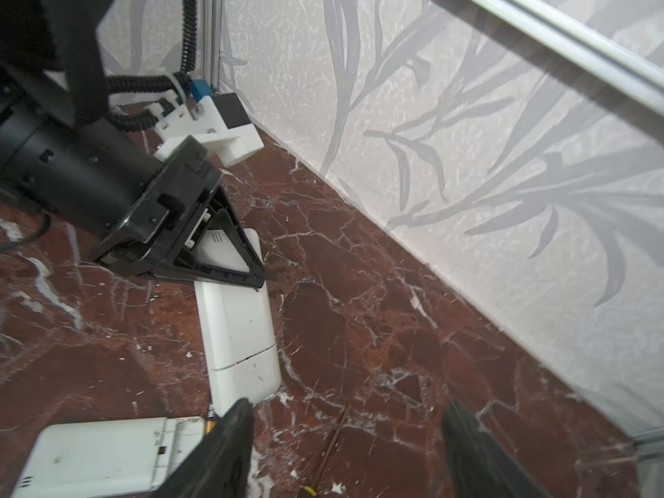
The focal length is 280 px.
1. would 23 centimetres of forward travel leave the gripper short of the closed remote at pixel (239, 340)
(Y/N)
N
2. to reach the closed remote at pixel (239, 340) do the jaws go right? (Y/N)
N
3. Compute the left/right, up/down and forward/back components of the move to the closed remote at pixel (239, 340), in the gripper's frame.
left 7.7 centimetres, down 6.4 centimetres, forward 9.9 centimetres
